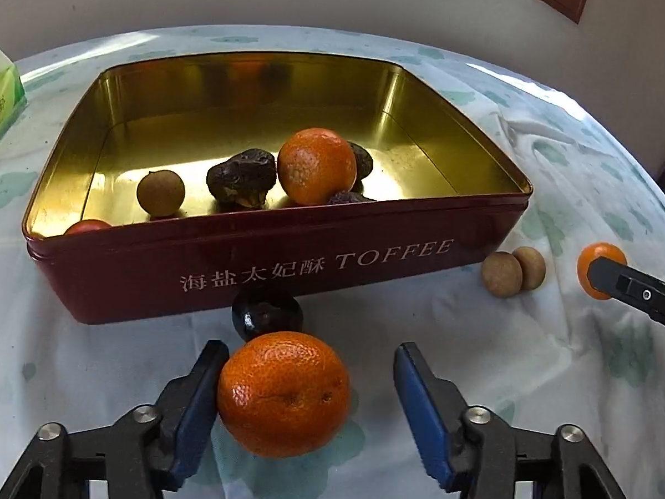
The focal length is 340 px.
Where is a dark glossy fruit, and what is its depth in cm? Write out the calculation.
Position in the image: (265, 314)
Edges: (231, 315), (298, 302)
Size in the image = √((298 − 231)² + (315 − 302)²) = 68 px
True size ≈ 2.5 cm
Depth = focal length × true size ÷ size in the image = 340 × 2.5 ÷ 68 = 12.5 cm
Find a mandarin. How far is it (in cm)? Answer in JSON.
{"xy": [284, 392], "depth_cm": 8.9}
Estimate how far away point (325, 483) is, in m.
0.100
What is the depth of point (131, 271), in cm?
10.8
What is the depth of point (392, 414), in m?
0.119
